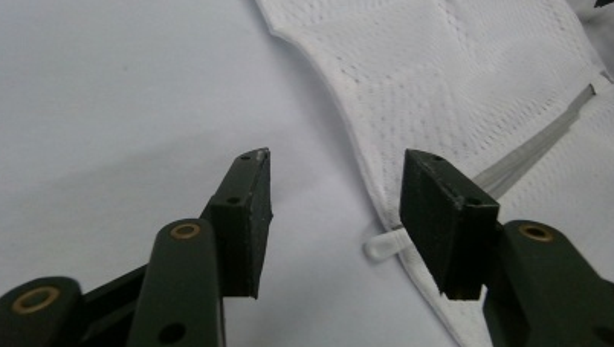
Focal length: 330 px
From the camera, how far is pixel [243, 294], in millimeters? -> 79
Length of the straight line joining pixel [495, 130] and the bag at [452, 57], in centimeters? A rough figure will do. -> 5
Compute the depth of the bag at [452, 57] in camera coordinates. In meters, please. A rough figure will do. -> 0.21
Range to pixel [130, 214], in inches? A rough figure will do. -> 5
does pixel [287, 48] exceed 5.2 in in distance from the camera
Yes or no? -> Yes
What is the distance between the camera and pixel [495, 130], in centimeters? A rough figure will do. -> 21
